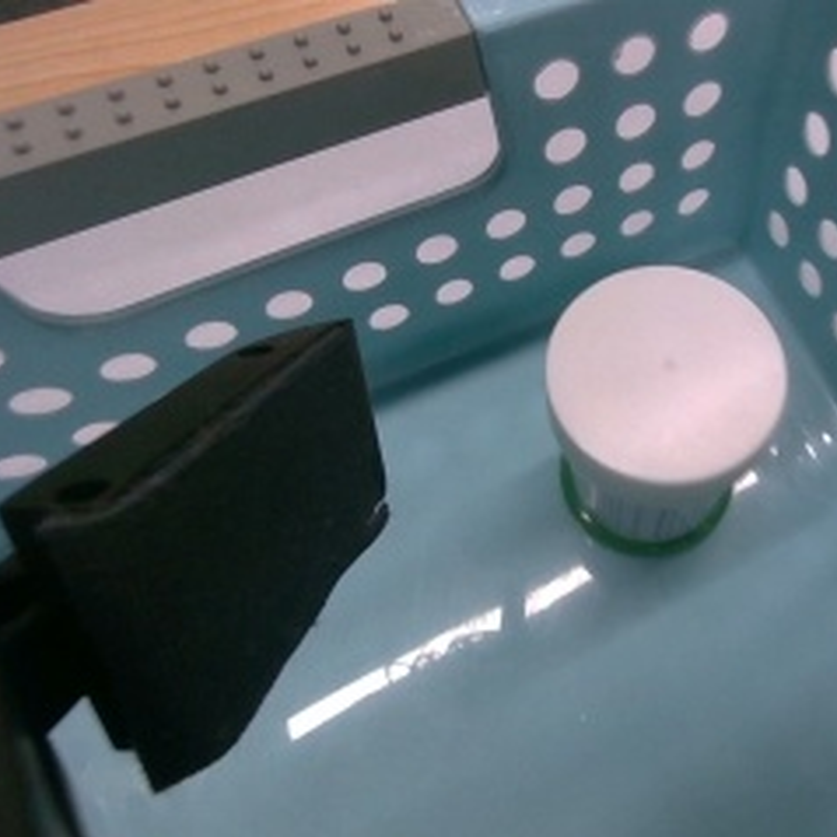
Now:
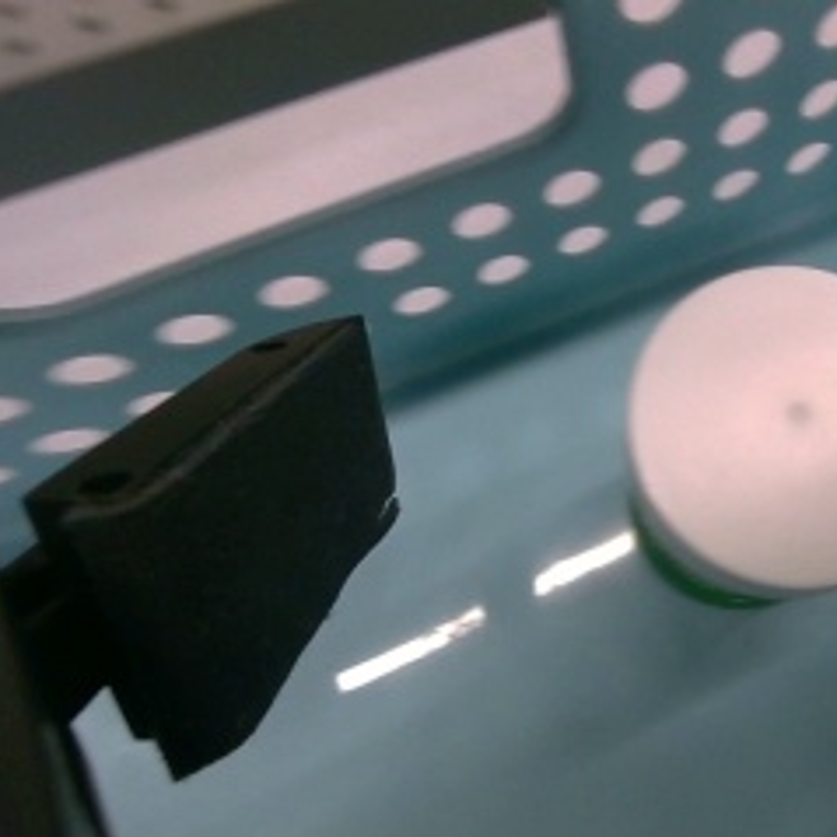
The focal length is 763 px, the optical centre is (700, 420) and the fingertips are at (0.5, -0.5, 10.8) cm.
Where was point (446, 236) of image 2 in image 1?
[408, 262]
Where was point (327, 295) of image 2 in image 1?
[316, 309]
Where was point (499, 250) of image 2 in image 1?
[450, 275]
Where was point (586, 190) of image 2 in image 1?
[518, 226]
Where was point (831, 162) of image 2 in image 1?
[713, 205]
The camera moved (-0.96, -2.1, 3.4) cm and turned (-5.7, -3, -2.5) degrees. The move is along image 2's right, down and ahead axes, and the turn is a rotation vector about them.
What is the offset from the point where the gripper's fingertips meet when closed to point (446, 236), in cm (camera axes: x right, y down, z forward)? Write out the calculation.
In image 1: (408, 262)
Lens distortion: small
Without the rotation = (408, 262) rotated by (5.7, 3, 2.5) degrees = (455, 173)
Parallax in y = 173 - 236 = -63 px
Pixels from centre = 173 - 420 = -247 px
Depth = (focal length * move down - pixels from centre * move ahead) / parallax = (763 * (-2.1) - (-247) * 3.4) / (-63) = (-1602.3 - (-839.8)) / (-63) = -762.5 / (-63) = 12.1 cm
Right of the camera = (x - centre x) * depth / focal length = (446 - 700) * 12.1 / 763 = -4.0 cm
Down from the camera = (y - centre y) * depth / focal length = (236 - 420) * 12.1 / 763 = -2.9 cm
Offset = (right, down, depth) - fingertips = (-4.0, -2.9, 12.1) - (0.5, -0.5, 10.8) = (-4.5, -2.4, 1.3) cm
Between the fingers? no
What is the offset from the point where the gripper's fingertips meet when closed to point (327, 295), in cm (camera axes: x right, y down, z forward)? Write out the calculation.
In image 1: (316, 309)
Lens distortion: small
Without the rotation = (316, 309) rotated by (5.7, 3, 2.5) degrees = (364, 218)
Parallax in y = 218 - 295 = -77 px
Pixels from centre = 218 - 420 = -202 px
Depth = (focal length * move down - pixels from centre * move ahead) / parallax = (763 * (-2.1) - (-202) * 3.4) / (-77) = (-1602.3 - (-686.8)) / (-77) = -915.5 / (-77) = 11.9 cm
Right of the camera = (x - centre x) * depth / focal length = (327 - 700) * 11.9 / 763 = -5.8 cm
Down from the camera = (y - centre y) * depth / focal length = (295 - 420) * 11.9 / 763 = -1.9 cm
Offset = (right, down, depth) - fingertips = (-5.8, -1.9, 11.9) - (0.5, -0.5, 10.8) = (-6.3, -1.4, 1.1) cm
Between the fingers? no
